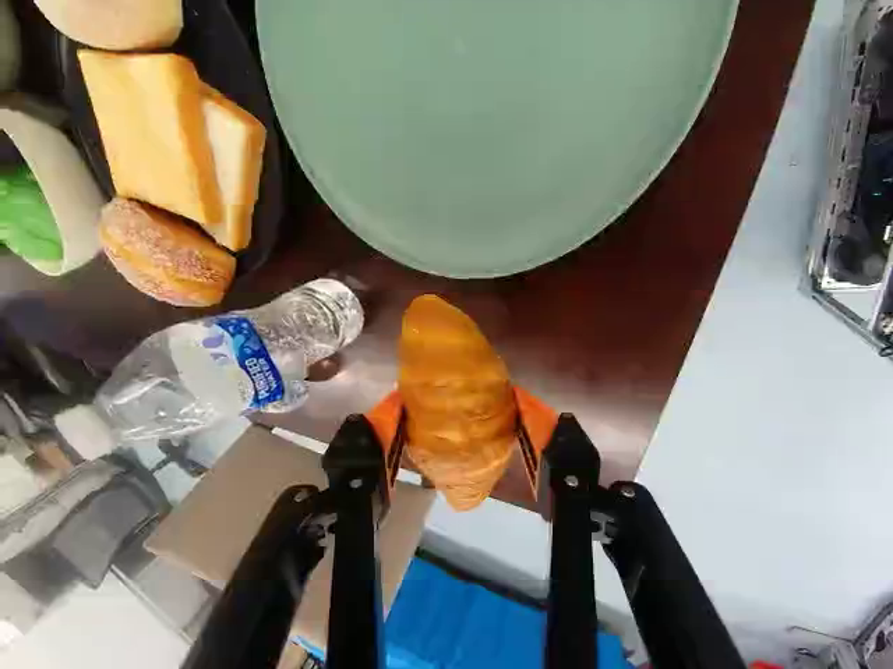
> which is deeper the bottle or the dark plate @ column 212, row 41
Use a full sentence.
Between the bottle and the dark plate @ column 212, row 41, the object deeper in the scene is the dark plate.
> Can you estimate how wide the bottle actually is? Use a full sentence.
The width across the bottle works out to 6.4 centimeters.
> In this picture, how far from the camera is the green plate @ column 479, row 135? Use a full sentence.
The distance between the camera and the green plate @ column 479, row 135 comes out to 19.5 centimeters.
